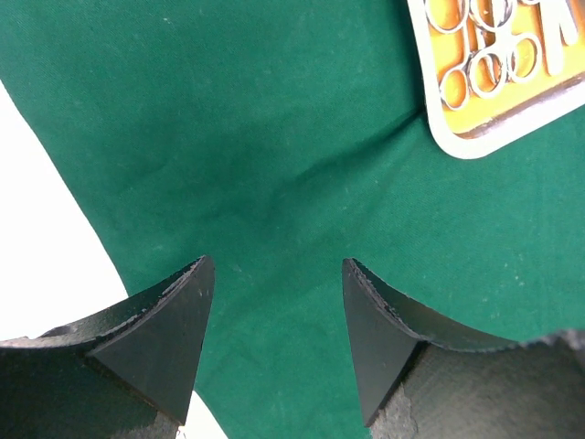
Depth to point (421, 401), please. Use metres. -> I'd estimate 0.060 m.
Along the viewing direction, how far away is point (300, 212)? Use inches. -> Looks like 8.0 in.
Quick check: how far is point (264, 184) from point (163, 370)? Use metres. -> Roughly 0.125 m.
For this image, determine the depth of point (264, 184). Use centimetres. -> Maybe 20.1 cm.
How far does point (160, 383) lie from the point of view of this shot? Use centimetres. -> About 9.1 cm from the camera.
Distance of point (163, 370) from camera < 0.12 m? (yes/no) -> yes
